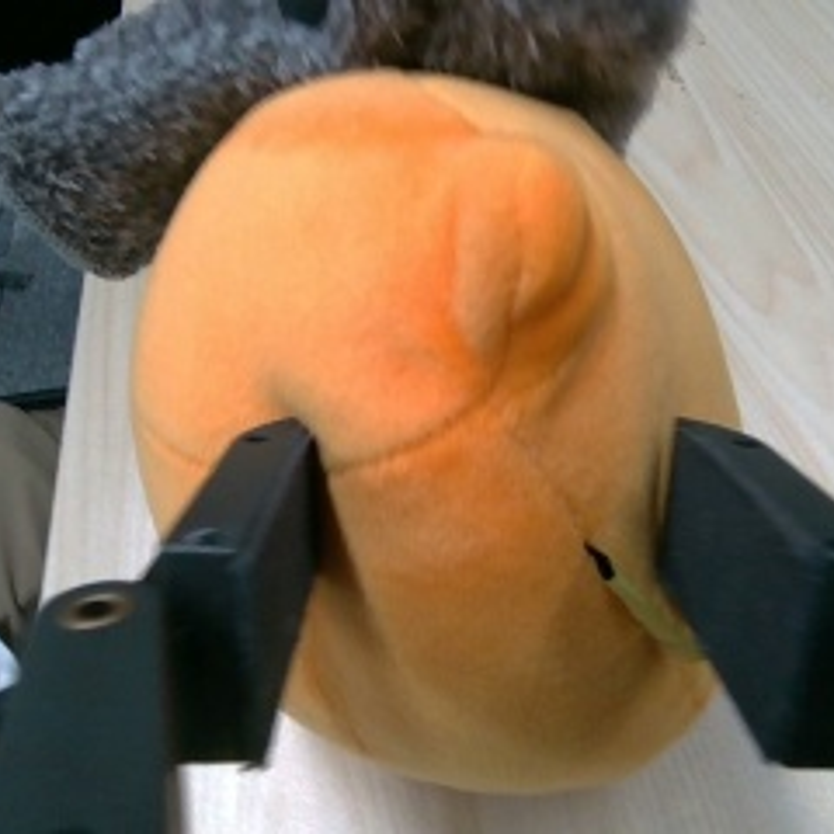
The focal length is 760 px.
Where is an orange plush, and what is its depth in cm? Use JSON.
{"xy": [425, 290], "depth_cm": 9.8}
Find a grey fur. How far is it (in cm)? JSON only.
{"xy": [95, 130], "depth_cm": 14.4}
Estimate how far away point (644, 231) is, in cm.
10.8
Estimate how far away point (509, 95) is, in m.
0.128
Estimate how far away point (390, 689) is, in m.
0.098
